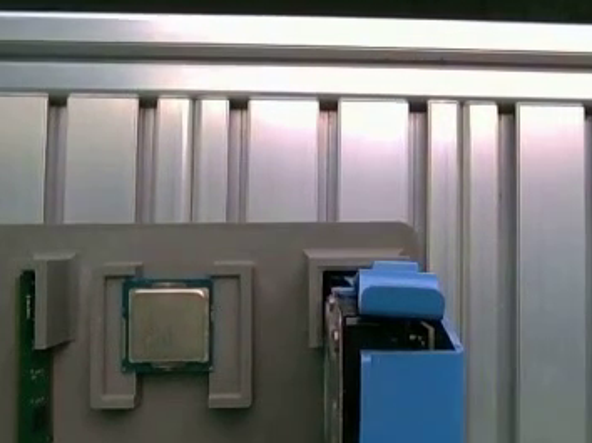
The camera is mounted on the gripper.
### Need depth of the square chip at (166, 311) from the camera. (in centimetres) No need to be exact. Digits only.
26

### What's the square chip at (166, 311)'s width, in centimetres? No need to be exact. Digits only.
3

